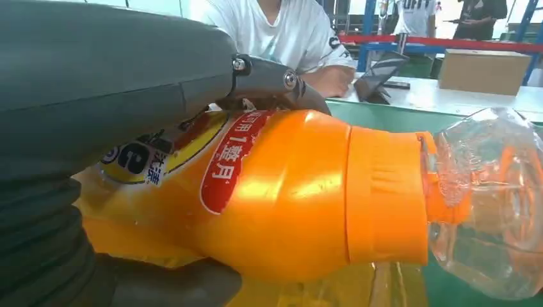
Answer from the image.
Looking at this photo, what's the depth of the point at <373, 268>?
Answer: It's 0.219 m away.
